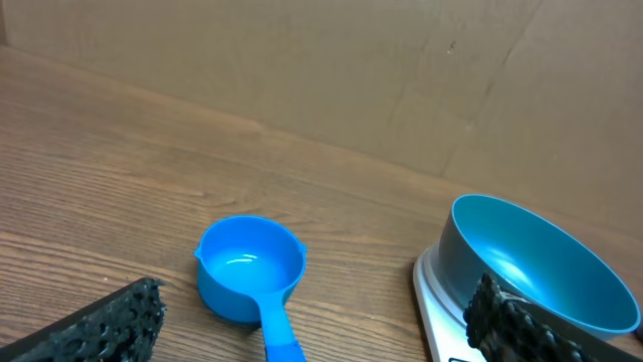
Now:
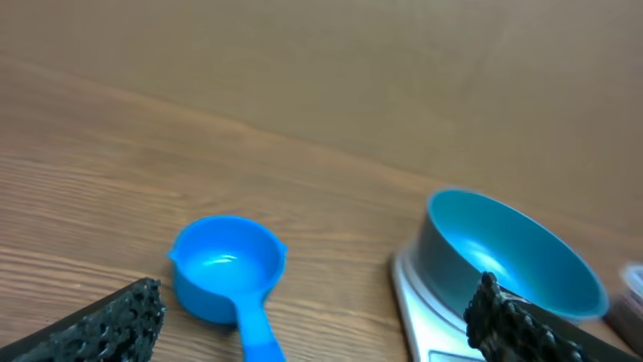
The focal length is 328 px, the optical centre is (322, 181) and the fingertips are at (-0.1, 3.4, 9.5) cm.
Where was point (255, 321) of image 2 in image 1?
[276, 321]
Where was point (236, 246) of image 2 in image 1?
[258, 247]
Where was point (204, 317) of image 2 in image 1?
[226, 315]
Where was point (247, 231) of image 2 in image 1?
[269, 232]
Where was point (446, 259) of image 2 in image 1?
[469, 266]
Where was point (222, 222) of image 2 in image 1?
[245, 223]
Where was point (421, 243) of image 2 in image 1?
[443, 249]
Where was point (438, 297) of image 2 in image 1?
[460, 303]
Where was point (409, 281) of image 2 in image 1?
[430, 286]
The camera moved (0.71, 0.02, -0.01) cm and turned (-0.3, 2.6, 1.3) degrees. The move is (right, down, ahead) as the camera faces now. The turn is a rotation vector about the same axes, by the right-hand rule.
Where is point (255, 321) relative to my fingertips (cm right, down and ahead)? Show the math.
Same point in image 1: (276, 321)
Lens distortion: small
Corrected for the turn = (276, 321) rotated by (0.3, -2.6, -1.3) degrees = (264, 321)
Shift in x = 264 − 255 = 9 px, too small to triangulate
Estimated depth ≈ 21.8 cm
Right of the camera = (x − centre x) × depth / focal length = (255 − 322) × 21.8 / 328 = -4.5 cm
Down from the camera = (y − centre y) × depth / focal length = (321 − 181) × 21.8 / 328 = 9.3 cm
Offset = (right, down, depth) − fingertips = (-4.5, 9.3, 21.8) − (-0.1, 3.4, 9.5) = (-4.4, 5.9, 12.3) cm
Is that point where the fingertips would close? no
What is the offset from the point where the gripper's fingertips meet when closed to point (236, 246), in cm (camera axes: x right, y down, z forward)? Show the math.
Same point in image 1: (258, 247)
Lens distortion: small
Corrected for the turn = (258, 247) rotated by (0.3, -2.6, -1.3) degrees = (244, 247)
Shift in x = 244 − 236 = 8 px, too small to triangulate
Estimated depth ≈ 30.5 cm
Right of the camera = (x − centre x) × depth / focal length = (236 − 322) × 30.5 / 328 = -8.0 cm
Down from the camera = (y − centre y) × depth / focal length = (246 − 181) × 30.5 / 328 = 6.0 cm
Offset = (right, down, depth) − fingertips = (-8.0, 6.0, 30.5) − (-0.1, 3.4, 9.5) = (-7.9, 2.6, 21.0) cm
Is that point where the fingertips would close? no
